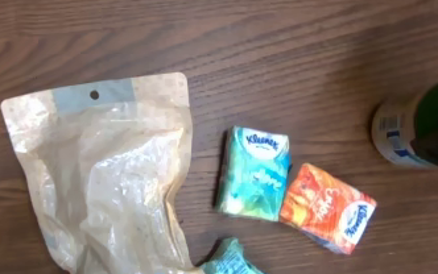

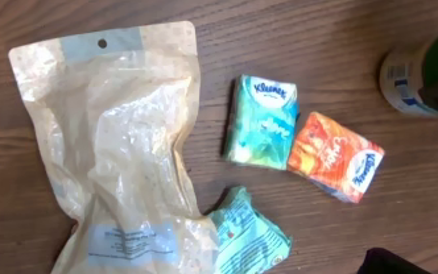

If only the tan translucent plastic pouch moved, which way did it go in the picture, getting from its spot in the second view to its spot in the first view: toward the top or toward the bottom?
toward the bottom
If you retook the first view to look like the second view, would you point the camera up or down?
down
